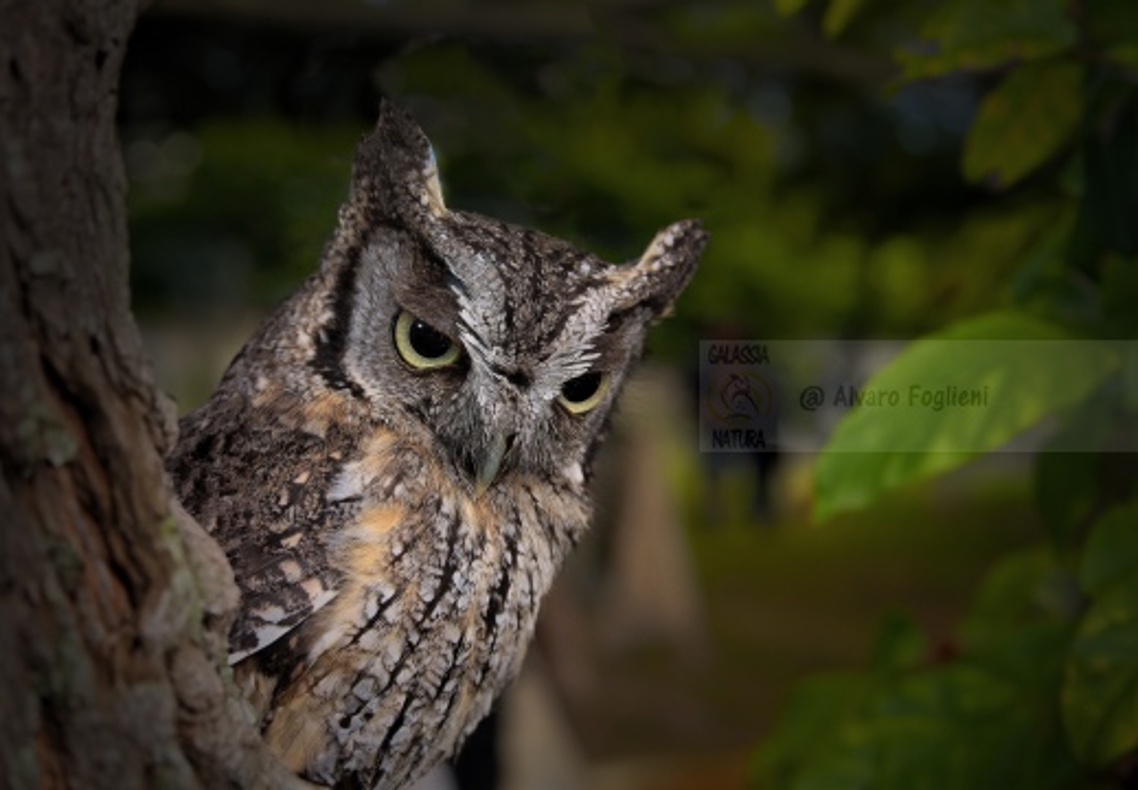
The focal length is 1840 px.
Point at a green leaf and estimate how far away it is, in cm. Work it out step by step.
Location: (957, 429)
Endpoints: (816, 479), (1101, 343)
Apparent size = sqrt((1101 - 816)^2 + (479 - 343)^2) = 316 px
Physical size ≈ 7.5 cm
Distance = focal length * physical size / apparent size = 1840 * 7.5 / 316 = 43.7 cm
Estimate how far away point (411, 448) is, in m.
0.404
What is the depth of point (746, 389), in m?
0.488
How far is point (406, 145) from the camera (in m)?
0.390
